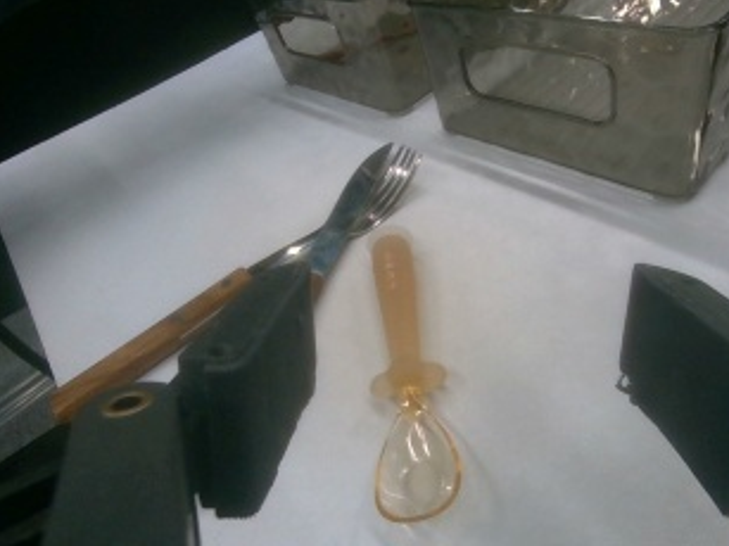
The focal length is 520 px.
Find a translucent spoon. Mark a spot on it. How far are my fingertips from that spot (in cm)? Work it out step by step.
Where the fingertips would meet: at (462, 291), depth ≈ 11.2 cm
Translucent spoon: at (416, 480), depth ≈ 16.7 cm
Forward = object depth - fingertip depth = 16.7 - 11.2 = 5.5 cm
Right of the fingertips ≈ -1.1 cm
Down from the fingertips ≈ 6.5 cm
Distance = √(forward² + right² + down²) = √(5.5² + (-1.1)² + 6.5²) = 8.6 cm
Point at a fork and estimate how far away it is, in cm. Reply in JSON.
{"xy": [383, 176], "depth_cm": 28.4}
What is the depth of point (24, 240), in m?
0.341
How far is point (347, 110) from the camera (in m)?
0.360
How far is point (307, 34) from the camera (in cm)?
34.9
